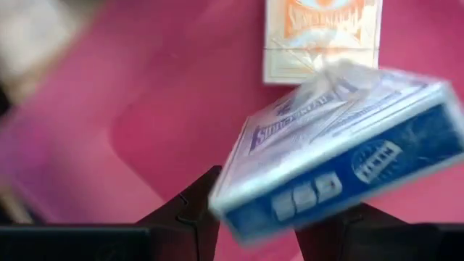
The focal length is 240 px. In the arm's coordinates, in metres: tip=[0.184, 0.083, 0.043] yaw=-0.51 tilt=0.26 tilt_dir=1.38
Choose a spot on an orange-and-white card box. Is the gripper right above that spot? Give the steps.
Orange-and-white card box: at (322, 32)
Going straight down, the gripper lands at: (255, 173)
Gap right in the picture ≈ 0.039 m
Gap up in the picture ≈ 0.074 m
Picture right, in the arm's axes = (cos(yaw), sin(yaw)) = (cos(-0.51), sin(-0.51)) = (0.873, -0.488)
Picture up, in the arm's axes = (-sin(yaw), cos(yaw)) = (0.488, 0.873)
Move = gap right × picture right + gap up × picture up = 0.039 × (0.873, -0.488) + 0.074 × (0.488, 0.873) = (0.070, 0.046) m
New position = tip + move = (0.184, 0.083) + (0.070, 0.046) = (0.254, 0.129) m
Length of the move = √(0.070² + 0.046²) = 0.084 m
Lined up (within 0.02 m)? 0.084 ≥ 0.02, so no
